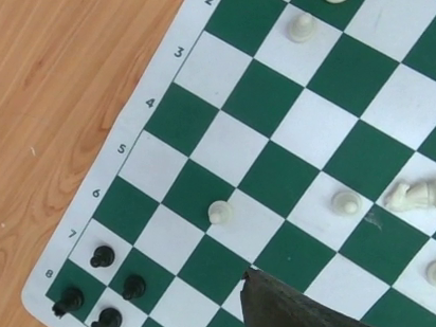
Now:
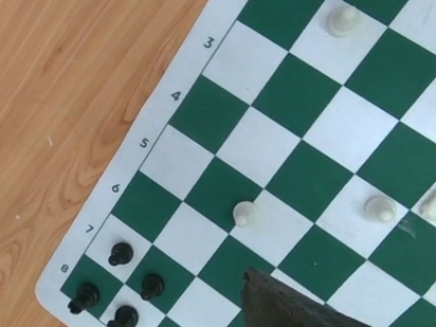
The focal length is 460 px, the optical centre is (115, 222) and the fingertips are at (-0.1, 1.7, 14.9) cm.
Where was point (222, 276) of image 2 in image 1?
[201, 275]
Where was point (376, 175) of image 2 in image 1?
[341, 170]
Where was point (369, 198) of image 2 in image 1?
[336, 193]
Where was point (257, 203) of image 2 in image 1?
[231, 202]
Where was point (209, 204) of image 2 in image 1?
[185, 205]
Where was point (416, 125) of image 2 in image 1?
[375, 122]
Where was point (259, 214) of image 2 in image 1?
[233, 212]
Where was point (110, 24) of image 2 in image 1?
[86, 38]
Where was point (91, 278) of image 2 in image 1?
[75, 282]
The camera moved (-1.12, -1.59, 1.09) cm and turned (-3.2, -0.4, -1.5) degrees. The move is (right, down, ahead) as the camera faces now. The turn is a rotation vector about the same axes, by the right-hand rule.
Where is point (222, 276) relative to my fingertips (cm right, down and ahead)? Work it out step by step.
In image 1: (201, 275)
Lens distortion: small
Without the rotation = (201, 275) rotated by (3.2, 0.4, 1.5) degrees = (203, 251)
Shift in y = 251 − 276 = -25 px
Pixels from centre = 251 − 222 = 29 px
Depth = (focal length × move down − pixels from centre × move ahead) / shift = (460 × (-1.59) − 29 × 1.09) / (-25) = (-731.4 − 31.61) / (-25) = -763.01 / (-25) = 30.5 cm
Right of the camera = (x − centre x) × depth / focal length = (222 − 115) × 30.5 / 460 = 7.1 cm
Down from the camera = (y − centre y) × depth / focal length = (276 − 222) × 30.5 / 460 = 3.6 cm
From the fingertips = (right, down, depth) − fingertips = (7.1, 3.6, 30.5) − (-0.1, 1.7, 14.9) = (7.2, 1.9, 15.6) cm
Between the fingers? no
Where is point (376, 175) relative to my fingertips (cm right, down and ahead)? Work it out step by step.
In image 1: (341, 170)
Lens distortion: small
Without the rotation = (341, 170) rotated by (3.2, 0.4, 1.5) degrees = (348, 150)
Shift in x = 348 − 376 = -28 px
Pixels from centre = 348 − 115 = 233 px
Depth = (focal length × move right − pixels from centre × move ahead) / shift = (460 × (-1.12) − 233 × 1.09) / (-28) = (-515.2 − 253.97) / (-28) = -769.17 / (-28) = 27.5 cm
Right of the camera ≈ 15.8 cm
Down from the camera ≈ -2.9 cm
From the fingertips = (right, down, depth) − fingertips = (15.8, -2.9, 27.5) − (-0.1, 1.7, 14.9) = (15.9, -4.6, 12.6) cm
Between the fingers? no
